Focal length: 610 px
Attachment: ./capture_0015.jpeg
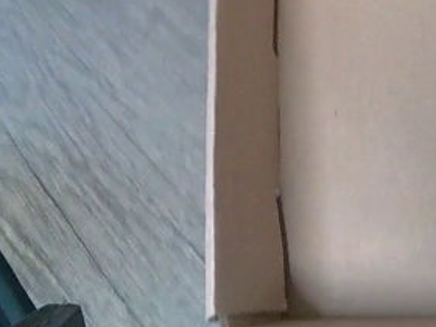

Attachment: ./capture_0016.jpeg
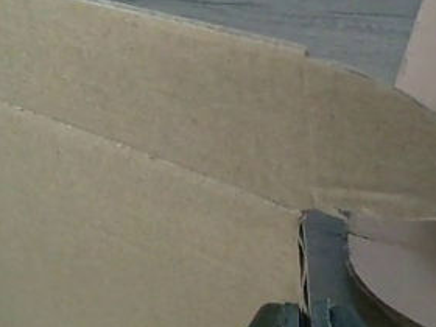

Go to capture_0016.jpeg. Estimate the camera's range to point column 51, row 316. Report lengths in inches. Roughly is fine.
8 in

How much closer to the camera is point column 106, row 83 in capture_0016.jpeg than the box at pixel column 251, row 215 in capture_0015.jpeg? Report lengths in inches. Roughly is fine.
3 in

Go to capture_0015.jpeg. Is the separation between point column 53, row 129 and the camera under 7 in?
No

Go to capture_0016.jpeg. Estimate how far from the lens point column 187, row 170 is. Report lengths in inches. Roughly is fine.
5 in

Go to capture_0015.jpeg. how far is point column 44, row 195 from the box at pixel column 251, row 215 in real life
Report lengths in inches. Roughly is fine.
6 in

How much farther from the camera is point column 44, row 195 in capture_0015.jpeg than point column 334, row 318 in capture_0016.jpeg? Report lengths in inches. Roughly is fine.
9 in

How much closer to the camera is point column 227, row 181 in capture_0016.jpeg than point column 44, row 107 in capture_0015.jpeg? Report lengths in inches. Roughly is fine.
8 in

